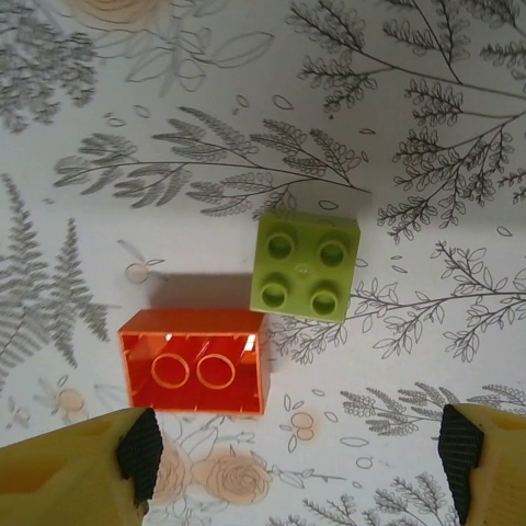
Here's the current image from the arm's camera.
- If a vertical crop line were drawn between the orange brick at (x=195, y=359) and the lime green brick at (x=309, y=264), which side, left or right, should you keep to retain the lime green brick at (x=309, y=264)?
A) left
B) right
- B) right
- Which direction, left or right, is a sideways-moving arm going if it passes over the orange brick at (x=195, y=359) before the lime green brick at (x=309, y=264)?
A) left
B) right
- B) right
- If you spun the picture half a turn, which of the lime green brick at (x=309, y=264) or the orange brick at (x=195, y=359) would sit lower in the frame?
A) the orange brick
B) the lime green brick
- B) the lime green brick
